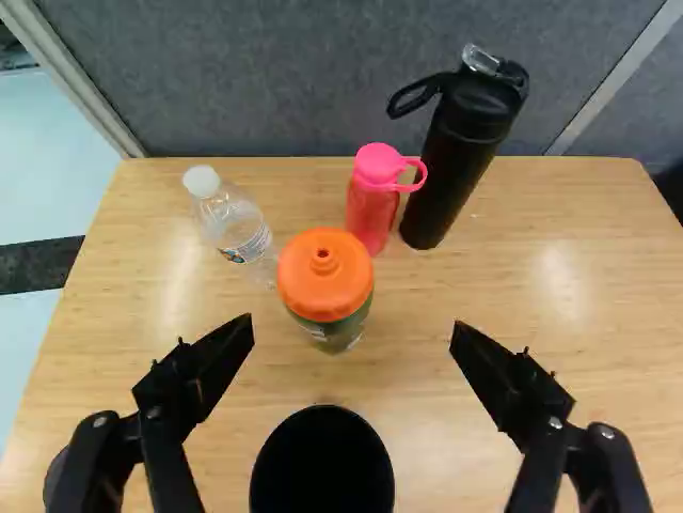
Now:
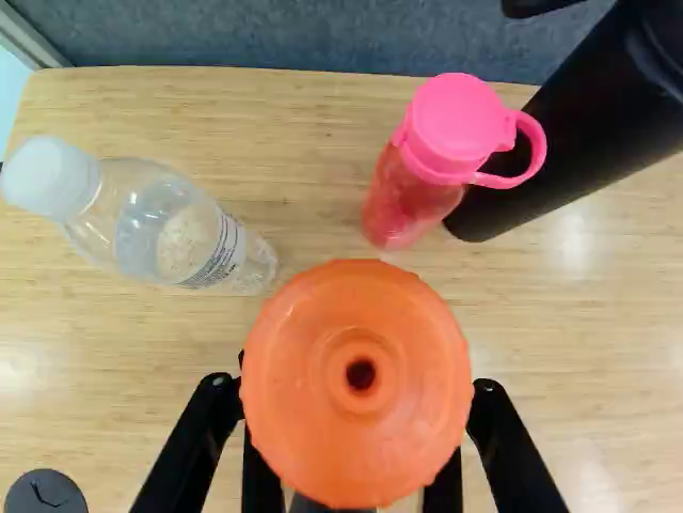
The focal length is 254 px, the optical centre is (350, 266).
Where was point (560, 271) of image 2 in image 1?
[489, 266]
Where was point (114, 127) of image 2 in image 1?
[179, 192]
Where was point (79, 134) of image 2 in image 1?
[154, 196]
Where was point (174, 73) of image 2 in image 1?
[221, 160]
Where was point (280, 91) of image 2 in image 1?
[289, 168]
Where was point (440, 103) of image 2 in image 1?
[370, 154]
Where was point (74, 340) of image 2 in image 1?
[133, 329]
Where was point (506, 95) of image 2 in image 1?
hidden
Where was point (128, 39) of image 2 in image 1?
[193, 141]
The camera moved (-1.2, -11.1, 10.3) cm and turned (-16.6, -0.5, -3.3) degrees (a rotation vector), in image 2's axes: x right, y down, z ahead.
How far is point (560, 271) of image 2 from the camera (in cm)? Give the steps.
In image 1: (489, 266)
Lens distortion: small
Without the rotation = (489, 266) rotated by (16.6, 0.5, 3.3) degrees = (499, 199)
Disparity in y = 199 - 271 = -72 px
Pixels from centre = 199 - 266 = -67 px
Depth = (focal length × move down - pixels from centre × move ahead) / disparity = (254 × (-11.1) - (-67) × 10.3) / (-72) = (-2819.4 - (-690.1)) / (-72) = -2129.3 / (-72) = 29.6 cm
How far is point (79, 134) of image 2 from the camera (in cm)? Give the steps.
In image 1: (154, 196)
Lens distortion: too large to triangulate
Estimated depth ≈ 29.4 cm
